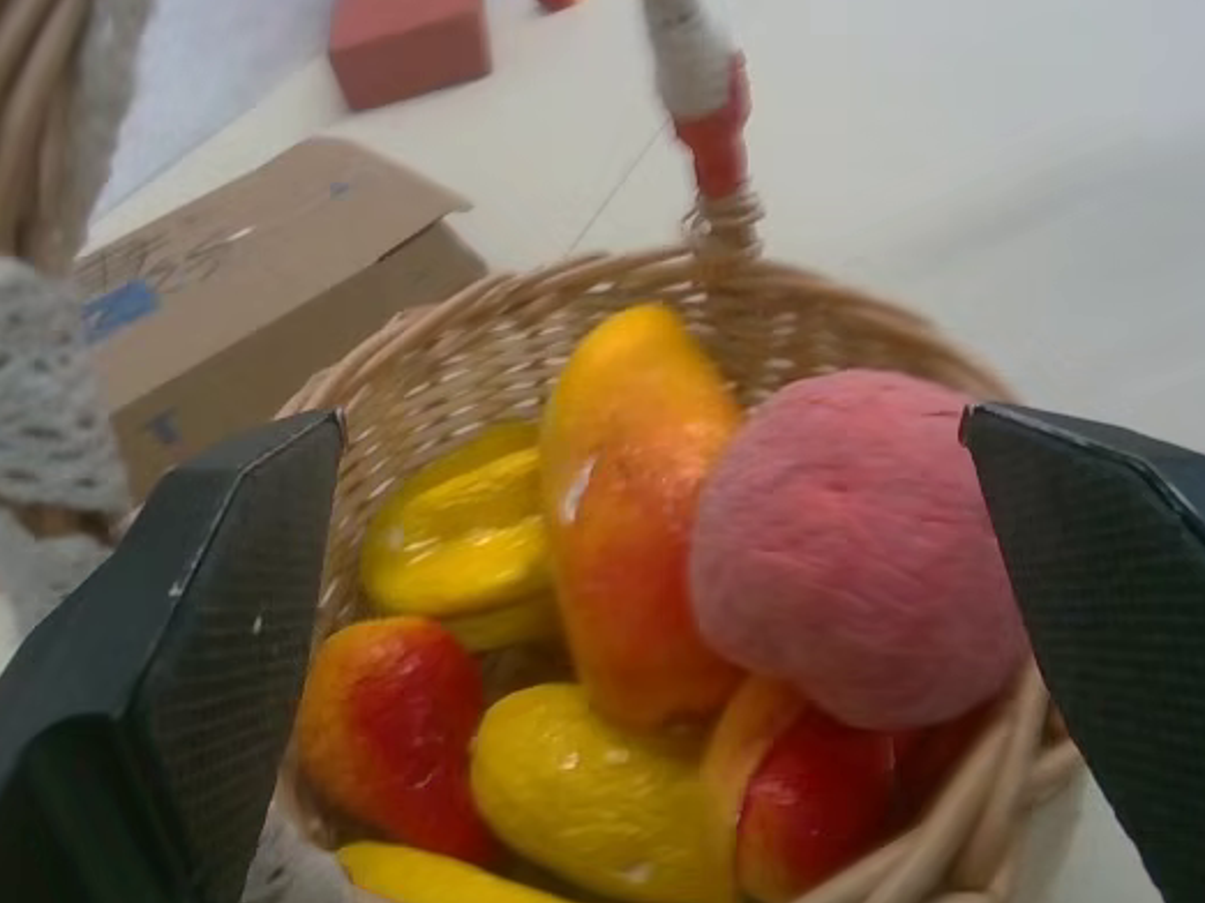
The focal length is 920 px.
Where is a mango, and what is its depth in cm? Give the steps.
Pixel: (640, 414)
Opposite edges: (640, 308), (640, 726)
Span in the image = 726 - 308 = 418 px
Physical span: about 11.3 cm
Distance from the camera = focal length * physical span / span in the image = 920 * 11.3 / 418 = 24.9 cm
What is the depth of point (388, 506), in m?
0.276
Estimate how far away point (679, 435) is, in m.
0.220
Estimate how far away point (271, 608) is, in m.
0.077
